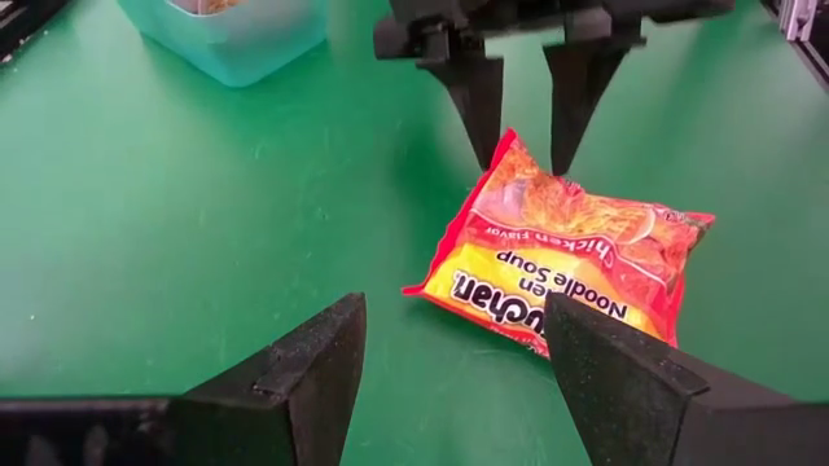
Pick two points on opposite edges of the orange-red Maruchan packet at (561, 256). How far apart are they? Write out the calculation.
Actual size ~ 12.2 cm
Opposite edges: (459, 213), (679, 307)
Size in pixels = sqrt((679 - 459)**2 + (307 - 213)**2) = 239 px
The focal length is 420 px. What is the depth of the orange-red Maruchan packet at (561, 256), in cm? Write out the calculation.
Depth = focal length * actual size / size in pixels = 420 * 12.2 / 239 = 21.4 cm
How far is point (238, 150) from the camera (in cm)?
30.9
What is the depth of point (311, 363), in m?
0.068
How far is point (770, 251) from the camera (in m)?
0.259
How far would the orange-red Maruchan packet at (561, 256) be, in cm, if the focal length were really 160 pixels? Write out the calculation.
Depth = focal length * actual size / size in pixels = 160 * 12.2 / 239 = 8.2 cm
